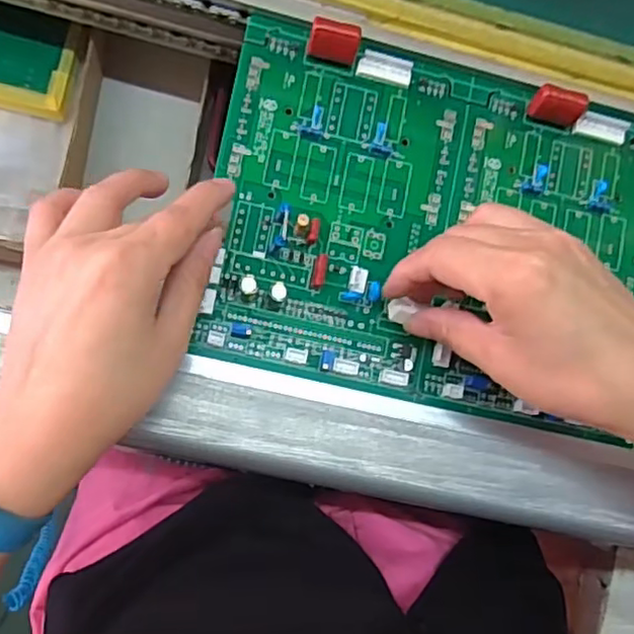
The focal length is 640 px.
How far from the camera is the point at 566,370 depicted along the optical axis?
9.95 inches

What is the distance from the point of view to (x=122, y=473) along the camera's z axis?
1.452 ft

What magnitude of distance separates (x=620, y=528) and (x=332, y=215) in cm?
21.5

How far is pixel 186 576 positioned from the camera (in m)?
0.371

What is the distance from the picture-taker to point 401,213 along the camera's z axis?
344 mm

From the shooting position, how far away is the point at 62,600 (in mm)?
413

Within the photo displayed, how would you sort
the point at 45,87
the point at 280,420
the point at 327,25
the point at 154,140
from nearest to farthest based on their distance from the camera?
the point at 280,420
the point at 327,25
the point at 45,87
the point at 154,140

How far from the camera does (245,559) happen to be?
0.378 meters

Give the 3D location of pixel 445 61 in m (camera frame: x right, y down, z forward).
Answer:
(0.066, -0.131, 0.363)

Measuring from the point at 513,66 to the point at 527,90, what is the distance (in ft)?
0.049

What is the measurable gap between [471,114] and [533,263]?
0.139m

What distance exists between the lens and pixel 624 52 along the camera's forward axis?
0.364 m

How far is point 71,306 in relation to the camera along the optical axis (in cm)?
23.8

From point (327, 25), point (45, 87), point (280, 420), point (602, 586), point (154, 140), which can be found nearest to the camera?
point (280, 420)

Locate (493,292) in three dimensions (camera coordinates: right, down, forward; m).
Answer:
(0.069, -0.008, 0.258)

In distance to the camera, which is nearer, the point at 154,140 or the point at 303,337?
the point at 303,337

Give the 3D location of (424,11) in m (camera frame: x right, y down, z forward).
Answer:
(0.053, -0.151, 0.352)

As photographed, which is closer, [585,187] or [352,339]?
[352,339]

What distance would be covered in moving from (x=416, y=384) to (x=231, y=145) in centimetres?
15.2

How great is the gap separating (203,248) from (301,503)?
0.644 feet

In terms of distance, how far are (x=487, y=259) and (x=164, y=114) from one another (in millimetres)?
271

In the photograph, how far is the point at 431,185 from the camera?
35.0cm

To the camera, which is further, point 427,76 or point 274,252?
point 427,76
